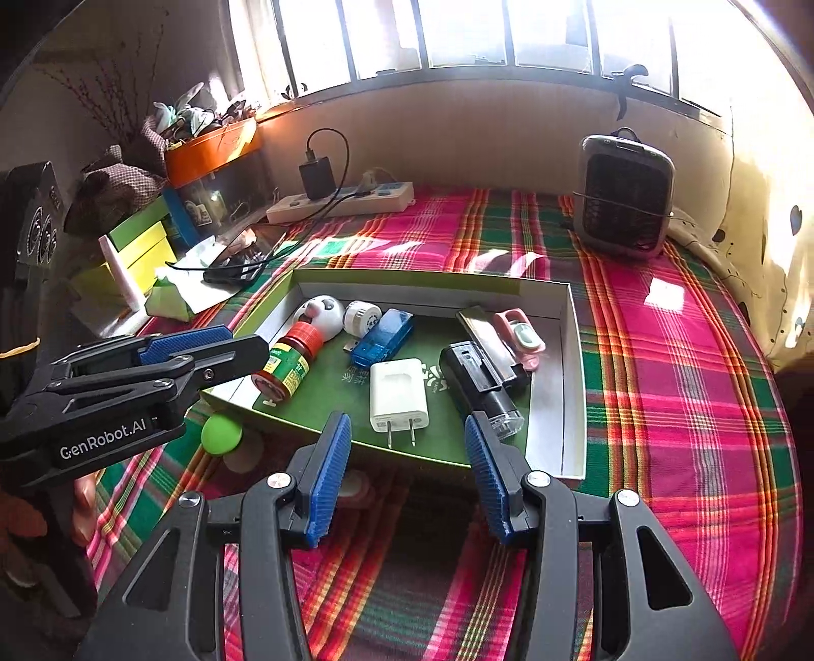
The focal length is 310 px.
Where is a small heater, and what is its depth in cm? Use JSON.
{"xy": [623, 196], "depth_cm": 24.3}
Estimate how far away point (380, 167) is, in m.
0.52
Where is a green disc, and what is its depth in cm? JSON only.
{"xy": [221, 433], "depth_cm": 16.1}
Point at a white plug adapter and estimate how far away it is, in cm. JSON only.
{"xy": [398, 394], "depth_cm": 17.7}
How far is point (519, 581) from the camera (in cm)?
11.1
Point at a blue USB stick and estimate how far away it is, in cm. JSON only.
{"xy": [383, 338], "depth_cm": 22.0}
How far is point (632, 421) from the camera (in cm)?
15.7
